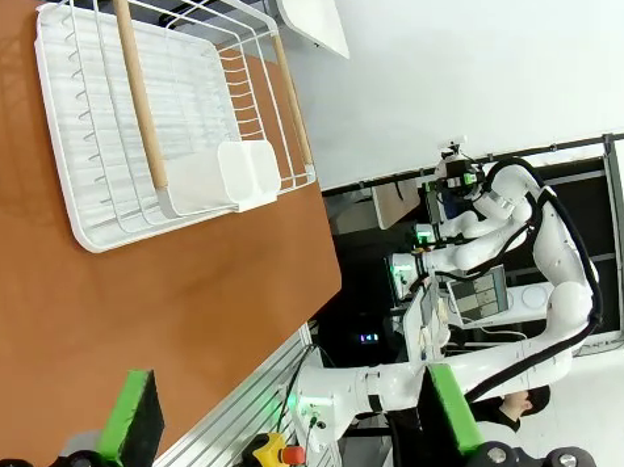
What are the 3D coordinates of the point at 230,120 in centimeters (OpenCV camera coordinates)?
(-14.6, -20.7, 84.3)

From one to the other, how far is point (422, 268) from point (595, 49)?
1.198 m

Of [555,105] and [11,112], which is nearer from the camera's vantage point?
[11,112]

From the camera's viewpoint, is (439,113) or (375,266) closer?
(439,113)

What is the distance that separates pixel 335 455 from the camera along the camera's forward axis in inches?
48.59

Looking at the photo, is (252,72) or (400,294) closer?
(252,72)

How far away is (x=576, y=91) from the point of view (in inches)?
58.16

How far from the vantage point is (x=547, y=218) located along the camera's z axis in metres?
0.938

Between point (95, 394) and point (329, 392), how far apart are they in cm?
66.9

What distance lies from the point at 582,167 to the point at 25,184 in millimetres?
4780

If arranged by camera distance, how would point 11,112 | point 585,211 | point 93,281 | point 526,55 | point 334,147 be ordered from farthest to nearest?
point 585,211, point 334,147, point 526,55, point 93,281, point 11,112

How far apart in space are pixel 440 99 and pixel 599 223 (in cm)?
339.5

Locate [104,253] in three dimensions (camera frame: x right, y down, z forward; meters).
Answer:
(-0.241, 0.023, 0.520)

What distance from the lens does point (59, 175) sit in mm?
475

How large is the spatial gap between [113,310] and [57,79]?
282 millimetres

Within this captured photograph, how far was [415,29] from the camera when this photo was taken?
159.3cm

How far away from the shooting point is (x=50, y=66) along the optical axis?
0.472m

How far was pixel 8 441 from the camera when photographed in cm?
34.7

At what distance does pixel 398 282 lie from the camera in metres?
2.102

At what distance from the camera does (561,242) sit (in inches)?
34.77

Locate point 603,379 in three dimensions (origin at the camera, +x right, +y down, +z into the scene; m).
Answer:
(2.432, 1.182, 3.313)

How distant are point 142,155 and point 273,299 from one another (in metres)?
0.393

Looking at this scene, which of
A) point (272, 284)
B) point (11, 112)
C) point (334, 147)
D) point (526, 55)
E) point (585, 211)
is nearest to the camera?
point (11, 112)
